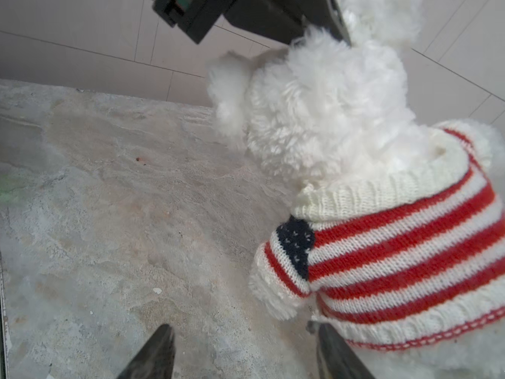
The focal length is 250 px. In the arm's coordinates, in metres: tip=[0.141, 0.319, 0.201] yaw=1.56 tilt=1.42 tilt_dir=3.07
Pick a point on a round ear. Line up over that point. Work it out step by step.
Round ear: at (380, 3)
Spot straight below the gripper: below the image
Error right in the image ≈ 0.050 m
Error up in the image ≈ 0.143 m
Image right, in the arm's axes = (cos(yaw), sin(yaw)) = (cos(1.56), sin(1.56)) = (0.011, 1.000)
Image up, in the arm's axes = (-sin(yaw), cos(yaw)) = (-1.000, 0.011)
Move = error right × image right + error up × image up = 0.050 × (0.011, 1.000) + 0.143 × (-1.000, 0.011) = (-0.142, 0.052) m
Goal = tip + move = (0.141, 0.319) + (-0.142, 0.052) = (-0.001, 0.371) m
Distance to move = √((-0.142)² + 0.052²) = 0.151 m
Lined up before the move (within 0.02 m)? 0.151 ≥ 0.02, so no
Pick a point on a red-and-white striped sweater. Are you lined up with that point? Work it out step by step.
Red-and-white striped sweater: at (417, 271)
Spot straight below the gripper: below the image
Error right in the image ≈ 0.075 m
Error up in the image ≈ 0.025 m
Image right, in the arm's axes = (cos(yaw), sin(yaw)) = (cos(1.56), sin(1.56)) = (0.011, 1.000)
Image up, in the arm's axes = (-sin(yaw), cos(yaw)) = (-1.000, 0.011)
Move = error right × image right + error up × image up = 0.075 × (0.011, 1.000) + 0.025 × (-1.000, 0.011) = (-0.024, 0.075) m
Goal = tip + move = (0.141, 0.319) + (-0.024, 0.075) = (0.117, 0.394) m
Distance to move = √((-0.024)² + 0.075²) = 0.079 m
Lined up (within 0.02 m)? 0.079 ≥ 0.02, so no
